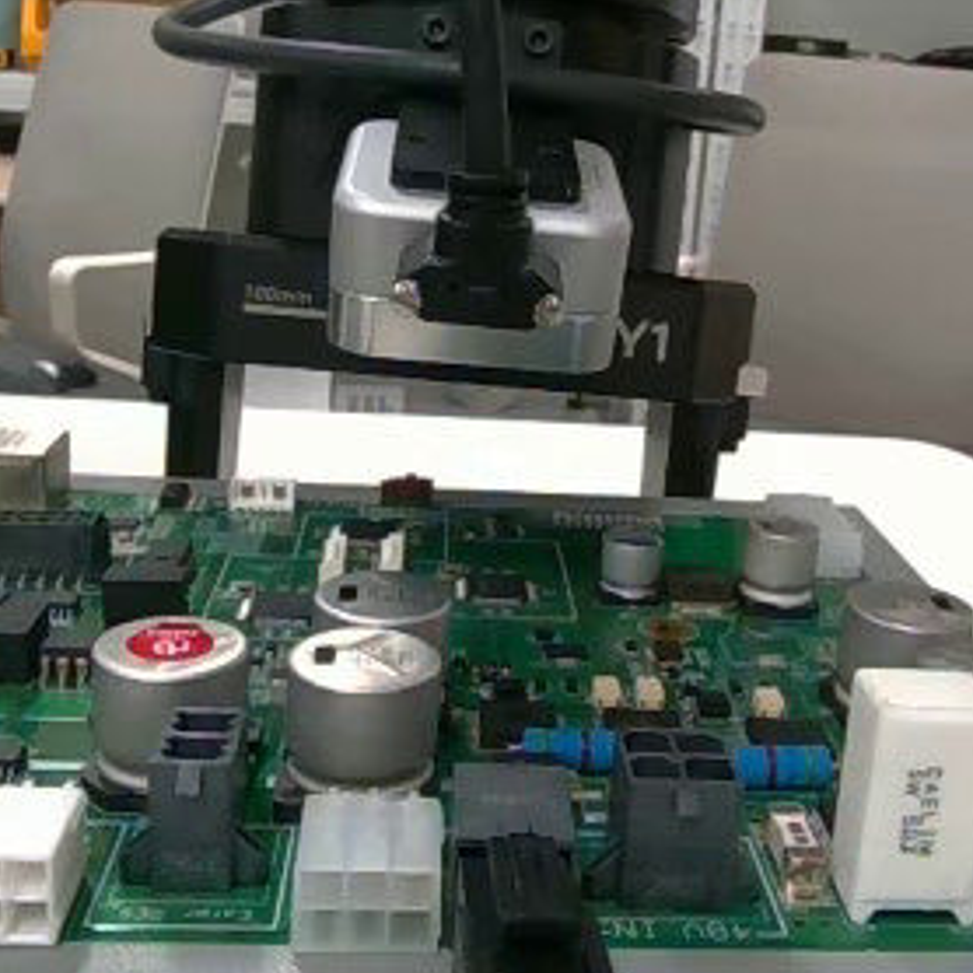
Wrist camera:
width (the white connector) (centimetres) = 1.4
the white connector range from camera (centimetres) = 13.5
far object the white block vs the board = board
